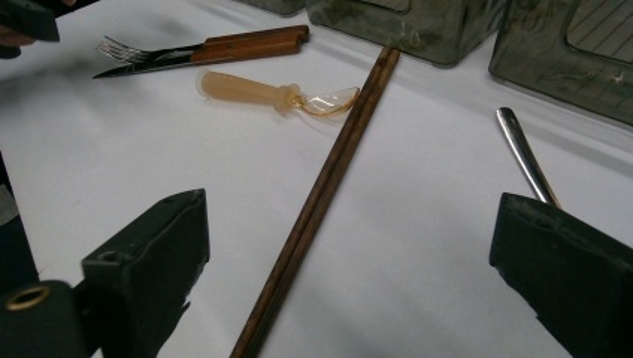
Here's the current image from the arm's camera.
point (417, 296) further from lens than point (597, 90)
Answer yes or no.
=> no
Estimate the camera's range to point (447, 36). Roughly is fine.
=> 21 cm
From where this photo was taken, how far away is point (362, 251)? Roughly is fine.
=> 15 cm
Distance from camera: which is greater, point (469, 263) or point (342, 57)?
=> point (342, 57)
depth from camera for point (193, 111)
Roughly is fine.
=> 25 cm
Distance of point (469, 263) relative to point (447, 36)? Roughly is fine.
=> 15 cm
